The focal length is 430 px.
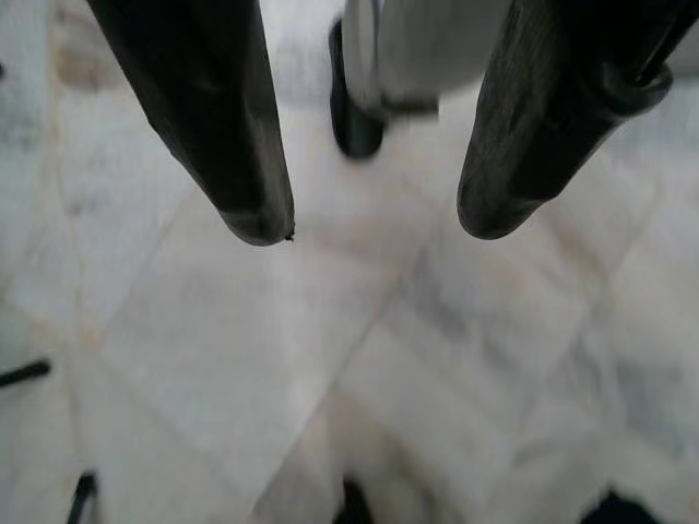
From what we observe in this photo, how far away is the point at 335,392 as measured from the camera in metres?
0.650

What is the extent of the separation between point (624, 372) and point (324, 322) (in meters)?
0.492

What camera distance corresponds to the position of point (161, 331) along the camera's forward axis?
62.8 cm

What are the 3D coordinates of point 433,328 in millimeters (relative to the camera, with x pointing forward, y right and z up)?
(653, 126, -88)

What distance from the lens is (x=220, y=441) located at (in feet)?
2.110

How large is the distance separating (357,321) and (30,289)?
1.531 feet

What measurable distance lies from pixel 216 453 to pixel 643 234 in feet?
2.412

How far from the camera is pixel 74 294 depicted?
61.5 cm

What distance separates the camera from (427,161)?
629 mm

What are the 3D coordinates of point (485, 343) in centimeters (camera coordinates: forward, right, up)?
(66.3, 20.9, -11.3)

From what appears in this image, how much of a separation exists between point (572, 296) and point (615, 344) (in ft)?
0.367

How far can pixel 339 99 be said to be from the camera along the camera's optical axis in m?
0.595

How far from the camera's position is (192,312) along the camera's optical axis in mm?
628

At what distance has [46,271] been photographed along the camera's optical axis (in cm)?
61.0

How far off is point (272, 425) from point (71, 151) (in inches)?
18.96

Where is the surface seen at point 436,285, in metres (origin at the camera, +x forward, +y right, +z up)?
(0.648, 0.130, -0.024)

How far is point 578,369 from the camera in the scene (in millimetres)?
685

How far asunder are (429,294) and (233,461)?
38.5 centimetres
